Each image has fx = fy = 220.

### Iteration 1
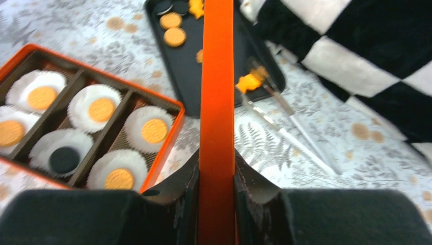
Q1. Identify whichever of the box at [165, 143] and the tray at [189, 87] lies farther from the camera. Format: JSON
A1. {"result": "tray"}

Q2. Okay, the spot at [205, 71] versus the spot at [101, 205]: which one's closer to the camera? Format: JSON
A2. {"result": "spot at [101, 205]"}

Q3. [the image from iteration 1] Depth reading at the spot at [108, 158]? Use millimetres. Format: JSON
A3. {"result_mm": 379}


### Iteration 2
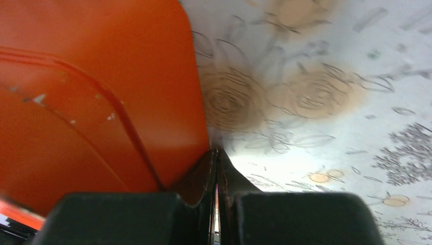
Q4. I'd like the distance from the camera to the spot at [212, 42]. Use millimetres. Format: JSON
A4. {"result_mm": 91}

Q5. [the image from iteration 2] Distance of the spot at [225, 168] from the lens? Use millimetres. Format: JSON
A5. {"result_mm": 103}

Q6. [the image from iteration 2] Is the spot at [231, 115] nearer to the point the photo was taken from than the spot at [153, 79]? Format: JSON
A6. {"result": false}

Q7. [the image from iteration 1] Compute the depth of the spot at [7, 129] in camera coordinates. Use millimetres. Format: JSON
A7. {"result_mm": 381}

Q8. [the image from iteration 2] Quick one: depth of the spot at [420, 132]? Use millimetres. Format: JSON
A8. {"result_mm": 94}

